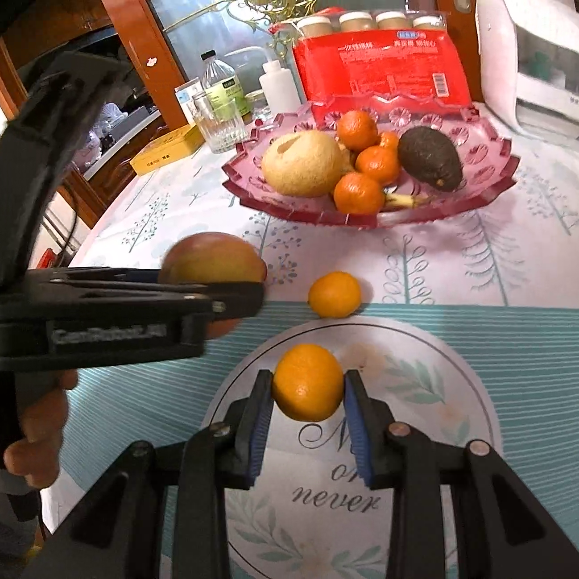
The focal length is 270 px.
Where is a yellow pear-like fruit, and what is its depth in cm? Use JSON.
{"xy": [303, 164], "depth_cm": 19.3}
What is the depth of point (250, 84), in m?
0.430
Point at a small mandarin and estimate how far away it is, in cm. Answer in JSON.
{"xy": [308, 382], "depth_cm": 10.8}
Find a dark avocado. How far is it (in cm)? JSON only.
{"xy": [430, 159], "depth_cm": 19.2}
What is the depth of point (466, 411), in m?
0.141
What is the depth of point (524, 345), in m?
0.148
